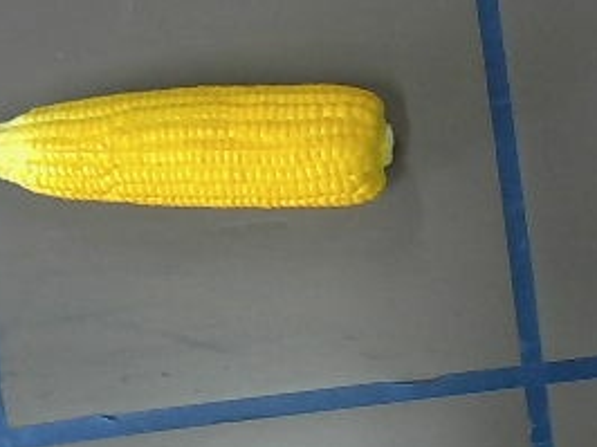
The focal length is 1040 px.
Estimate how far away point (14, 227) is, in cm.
45.7
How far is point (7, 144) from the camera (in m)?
0.425
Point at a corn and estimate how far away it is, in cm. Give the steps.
Position in the image: (304, 144)
Opposite edges: (172, 91), (175, 206)
Apparent size = √((175 - 172)² + (206 - 91)²) = 115 px
Actual size ≈ 4.6 cm
Distance = focal length × actual size / apparent size = 1040 × 4.6 / 115 = 41.6 cm
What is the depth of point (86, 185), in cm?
42.4
